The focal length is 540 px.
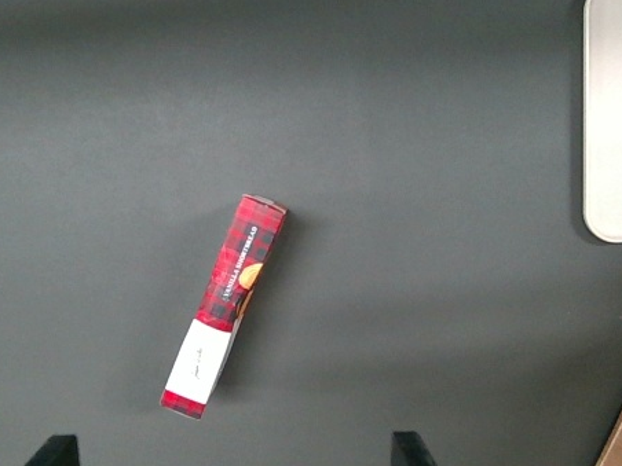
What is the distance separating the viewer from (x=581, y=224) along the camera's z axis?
0.574 m

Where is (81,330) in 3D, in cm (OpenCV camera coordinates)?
(-24.9, 10.6, 55.7)

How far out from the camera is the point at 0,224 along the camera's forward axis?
54.5cm

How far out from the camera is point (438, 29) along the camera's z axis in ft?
1.806

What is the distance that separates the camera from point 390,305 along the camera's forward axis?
56.9 centimetres

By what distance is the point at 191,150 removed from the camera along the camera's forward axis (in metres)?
0.549

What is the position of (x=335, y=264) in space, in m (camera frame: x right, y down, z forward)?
(0.024, 0.034, 0.563)

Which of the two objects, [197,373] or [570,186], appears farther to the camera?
[570,186]

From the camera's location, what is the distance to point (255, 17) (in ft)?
1.778

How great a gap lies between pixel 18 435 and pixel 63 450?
0.548 m

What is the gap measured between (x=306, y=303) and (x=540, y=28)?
36.0 centimetres

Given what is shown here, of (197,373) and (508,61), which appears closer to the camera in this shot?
(197,373)

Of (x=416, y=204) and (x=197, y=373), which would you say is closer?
(x=197, y=373)

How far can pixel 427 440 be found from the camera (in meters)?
0.593

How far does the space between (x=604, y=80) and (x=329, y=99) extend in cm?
27.5

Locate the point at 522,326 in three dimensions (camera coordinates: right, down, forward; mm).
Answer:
(222, 100, 576)

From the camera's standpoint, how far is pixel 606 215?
1.878 ft

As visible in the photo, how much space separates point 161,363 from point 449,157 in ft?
1.229

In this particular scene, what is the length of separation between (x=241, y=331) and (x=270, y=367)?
0.050 m

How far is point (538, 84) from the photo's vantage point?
1.842 ft

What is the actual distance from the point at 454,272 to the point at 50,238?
429 millimetres
